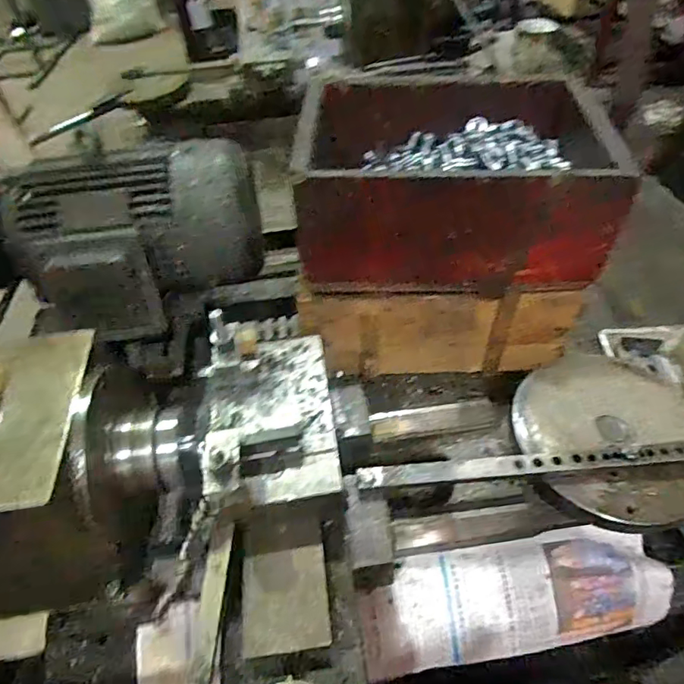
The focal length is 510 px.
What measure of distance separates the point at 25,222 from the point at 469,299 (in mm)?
550

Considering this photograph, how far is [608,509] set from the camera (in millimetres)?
470

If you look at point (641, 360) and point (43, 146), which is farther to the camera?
point (43, 146)

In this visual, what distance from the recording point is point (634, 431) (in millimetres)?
517

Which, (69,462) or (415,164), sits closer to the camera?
(69,462)

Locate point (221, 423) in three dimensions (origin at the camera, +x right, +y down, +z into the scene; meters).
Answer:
(-0.113, 0.077, 0.485)

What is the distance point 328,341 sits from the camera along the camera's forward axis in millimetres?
692

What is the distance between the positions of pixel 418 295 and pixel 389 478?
0.834 feet

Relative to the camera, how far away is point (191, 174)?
0.64m

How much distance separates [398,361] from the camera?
72.2 cm

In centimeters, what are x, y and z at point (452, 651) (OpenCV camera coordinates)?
(11.2, 31.4, 52.4)

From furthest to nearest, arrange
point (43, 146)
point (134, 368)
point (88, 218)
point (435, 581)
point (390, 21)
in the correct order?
point (390, 21) > point (43, 146) > point (134, 368) > point (88, 218) > point (435, 581)

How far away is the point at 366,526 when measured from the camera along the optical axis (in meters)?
0.47

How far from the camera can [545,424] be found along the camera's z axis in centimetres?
52.4

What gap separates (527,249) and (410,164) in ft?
0.64

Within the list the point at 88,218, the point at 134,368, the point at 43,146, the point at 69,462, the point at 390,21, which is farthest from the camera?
the point at 390,21

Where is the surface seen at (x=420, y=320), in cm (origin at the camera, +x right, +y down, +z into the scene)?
(10.2, -2.8, 67.0)

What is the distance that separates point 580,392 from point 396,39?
95.0 cm

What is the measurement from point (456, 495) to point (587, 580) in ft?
0.52

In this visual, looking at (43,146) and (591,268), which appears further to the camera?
(43,146)

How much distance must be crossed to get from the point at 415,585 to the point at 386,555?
10.1 centimetres

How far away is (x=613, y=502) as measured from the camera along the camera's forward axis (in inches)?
18.55

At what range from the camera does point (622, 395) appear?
1.764 feet
